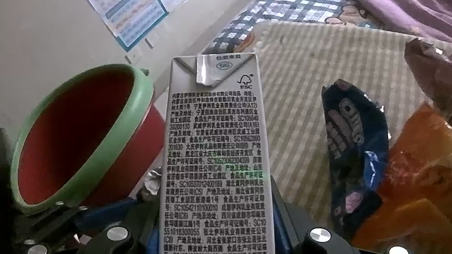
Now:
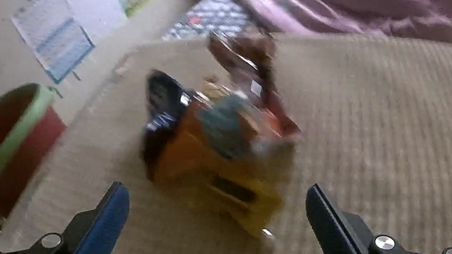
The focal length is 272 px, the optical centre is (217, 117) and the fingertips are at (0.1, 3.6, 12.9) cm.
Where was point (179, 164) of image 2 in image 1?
[395, 230]
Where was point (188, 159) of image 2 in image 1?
[408, 226]
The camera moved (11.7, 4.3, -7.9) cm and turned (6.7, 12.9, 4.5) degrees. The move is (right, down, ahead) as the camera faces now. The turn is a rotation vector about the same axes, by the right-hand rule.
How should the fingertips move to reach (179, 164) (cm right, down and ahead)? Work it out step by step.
Same point in image 1: (395, 230)
Lens distortion: too large to triangulate
Depth by eye ≈ 21.8 cm
Right of the camera = (x - centre x) × depth / focal length = (179 - 217) × 21.8 / 272 = -3.0 cm
Down from the camera = (y - centre y) × depth / focal length = (164 - 117) × 21.8 / 272 = 3.8 cm
From the fingertips = (right, down, depth) - fingertips = (-3.0, 3.8, 21.8) - (0.1, 3.6, 12.9) = (-3.1, 0.2, 8.9) cm
Between the fingers? no
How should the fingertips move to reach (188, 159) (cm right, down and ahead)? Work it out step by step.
Same point in image 1: (408, 226)
Lens distortion: too large to triangulate
Depth by eye ≈ 20.9 cm
Right of the camera = (x - centre x) × depth / focal length = (188 - 217) × 20.9 / 272 = -2.2 cm
Down from the camera = (y - centre y) × depth / focal length = (159 - 117) × 20.9 / 272 = 3.2 cm
From the fingertips = (right, down, depth) - fingertips = (-2.2, 3.2, 20.9) - (0.1, 3.6, 12.9) = (-2.3, -0.4, 8.0) cm
Between the fingers? no
